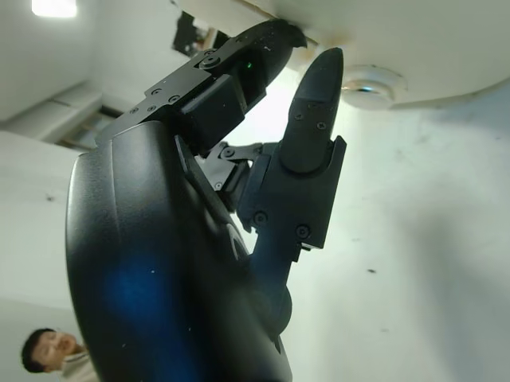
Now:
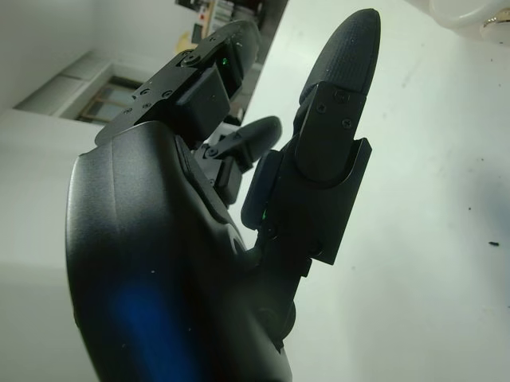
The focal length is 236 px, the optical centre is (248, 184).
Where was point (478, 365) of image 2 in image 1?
out of view
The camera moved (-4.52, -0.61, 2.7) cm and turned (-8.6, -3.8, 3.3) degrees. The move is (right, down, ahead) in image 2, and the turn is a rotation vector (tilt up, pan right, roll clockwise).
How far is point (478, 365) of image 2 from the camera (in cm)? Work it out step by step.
In image 1: out of view, so can't triangulate
Depth by eye ~ 12.5 cm
